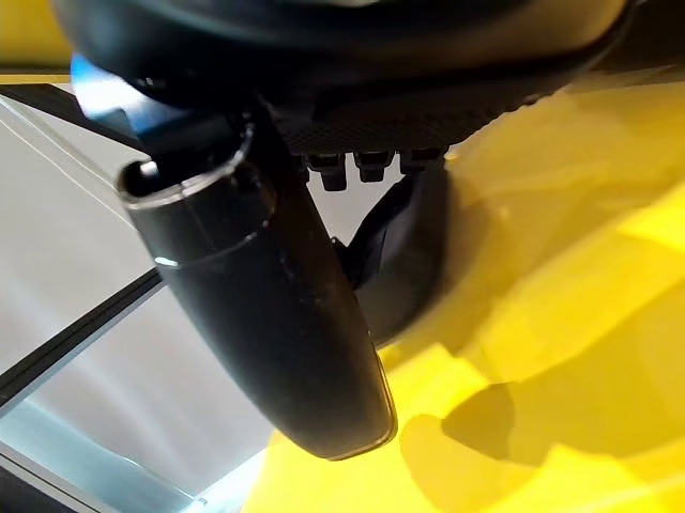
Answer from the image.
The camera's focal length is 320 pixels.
**Question:** Which is nearer to us in this shot, pixel (x=553, y=422) or pixel (x=332, y=404)?
**Answer:** pixel (x=332, y=404)

**Question:** Give the depth of pixel (x=325, y=290) relative to the camera.
**Answer:** 6.2 centimetres

**Question:** how much farther is pixel (x=491, y=347) compared to pixel (x=270, y=355)
**Answer:** 7.2 centimetres

